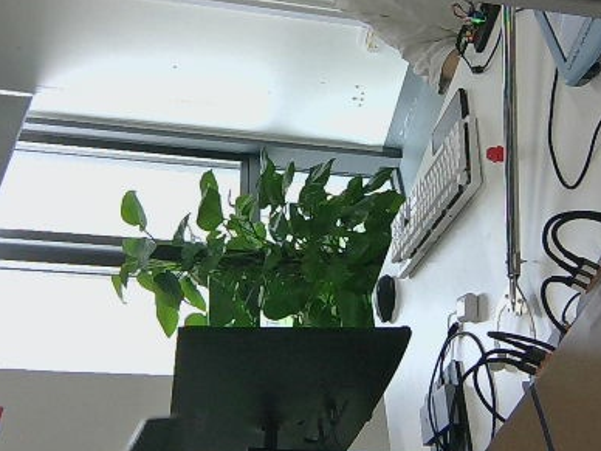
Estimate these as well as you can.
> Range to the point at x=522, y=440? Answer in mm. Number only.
782
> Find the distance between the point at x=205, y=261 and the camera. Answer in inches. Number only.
123.5
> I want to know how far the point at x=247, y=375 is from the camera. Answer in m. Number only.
1.038
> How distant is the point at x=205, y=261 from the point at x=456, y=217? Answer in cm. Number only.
202.0
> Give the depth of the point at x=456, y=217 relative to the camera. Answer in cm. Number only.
123.9
